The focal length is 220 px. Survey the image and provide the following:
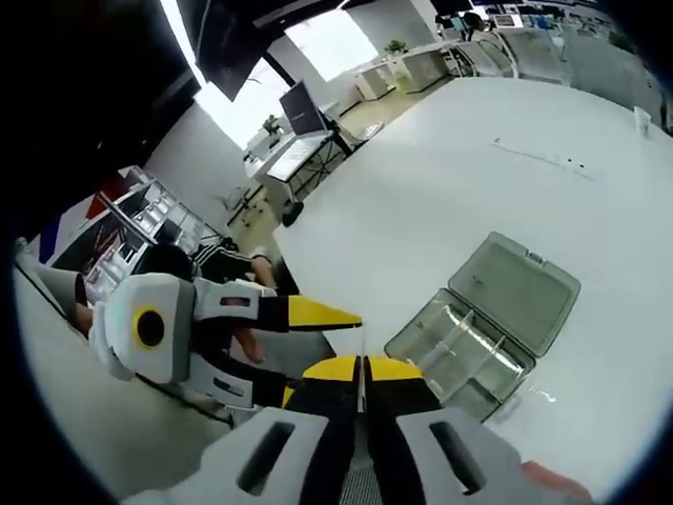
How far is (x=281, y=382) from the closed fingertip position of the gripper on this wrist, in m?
0.064

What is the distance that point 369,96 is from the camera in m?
3.772

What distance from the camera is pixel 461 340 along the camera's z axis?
261 millimetres

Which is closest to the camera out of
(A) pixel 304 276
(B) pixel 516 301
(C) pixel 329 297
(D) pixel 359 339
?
(B) pixel 516 301

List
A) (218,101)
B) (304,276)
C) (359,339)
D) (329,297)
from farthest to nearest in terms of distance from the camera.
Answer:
(218,101), (304,276), (329,297), (359,339)

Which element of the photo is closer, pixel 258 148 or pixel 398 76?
pixel 258 148

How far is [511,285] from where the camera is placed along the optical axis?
24.1 centimetres

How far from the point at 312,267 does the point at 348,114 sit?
15.514 ft

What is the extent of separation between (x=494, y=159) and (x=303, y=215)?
23.18 inches

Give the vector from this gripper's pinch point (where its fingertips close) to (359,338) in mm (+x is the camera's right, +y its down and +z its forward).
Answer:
(-2, 83, 226)

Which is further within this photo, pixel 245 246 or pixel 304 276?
pixel 245 246

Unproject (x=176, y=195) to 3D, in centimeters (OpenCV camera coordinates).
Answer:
(-336.2, -114.5, 308.4)

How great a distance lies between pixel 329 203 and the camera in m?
0.659

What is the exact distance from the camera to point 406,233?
425 mm

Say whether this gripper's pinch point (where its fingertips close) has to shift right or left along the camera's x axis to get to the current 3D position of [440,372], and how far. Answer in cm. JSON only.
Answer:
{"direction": "right", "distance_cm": 10.4}

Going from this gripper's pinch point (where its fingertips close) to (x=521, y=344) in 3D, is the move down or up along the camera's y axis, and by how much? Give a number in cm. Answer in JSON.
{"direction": "down", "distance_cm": 4.4}

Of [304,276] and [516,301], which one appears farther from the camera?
[304,276]

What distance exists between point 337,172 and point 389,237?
0.442 m

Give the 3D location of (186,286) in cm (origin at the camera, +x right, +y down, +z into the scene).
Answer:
(-11.9, 2.2, 12.4)

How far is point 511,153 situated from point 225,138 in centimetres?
428.0

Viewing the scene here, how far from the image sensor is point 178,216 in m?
2.566

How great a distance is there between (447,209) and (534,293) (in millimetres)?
235

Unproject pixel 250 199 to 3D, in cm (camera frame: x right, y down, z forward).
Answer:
(-197.0, -107.8, 383.3)

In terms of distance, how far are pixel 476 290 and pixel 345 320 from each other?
0.691 ft

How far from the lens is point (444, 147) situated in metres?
0.513

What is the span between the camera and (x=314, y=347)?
37.5cm

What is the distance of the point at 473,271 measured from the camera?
27.7 cm
